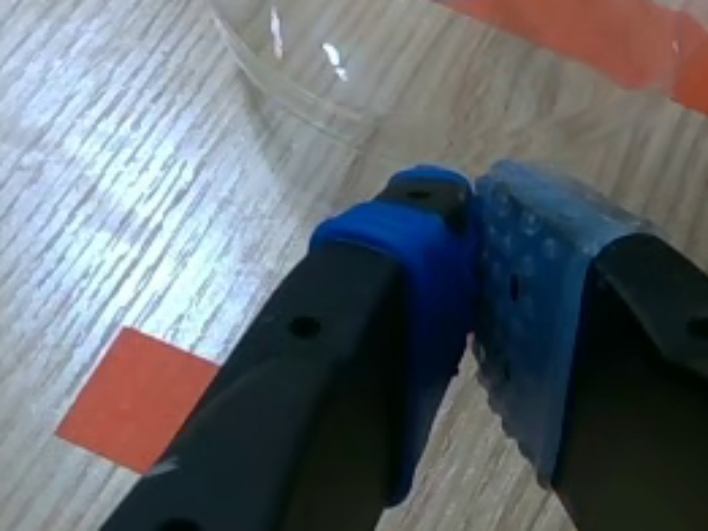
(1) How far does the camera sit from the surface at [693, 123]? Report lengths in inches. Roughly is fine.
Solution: Its depth is about 7 in.
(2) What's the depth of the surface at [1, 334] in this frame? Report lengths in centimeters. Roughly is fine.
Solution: Depth: 17 cm.
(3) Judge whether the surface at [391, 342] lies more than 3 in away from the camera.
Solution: yes
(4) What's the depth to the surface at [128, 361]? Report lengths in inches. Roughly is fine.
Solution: Depth: 7 in.
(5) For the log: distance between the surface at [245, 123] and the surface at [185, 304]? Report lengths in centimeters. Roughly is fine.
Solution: Around 4 cm.
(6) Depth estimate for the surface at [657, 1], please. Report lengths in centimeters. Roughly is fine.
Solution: 19 cm or so.
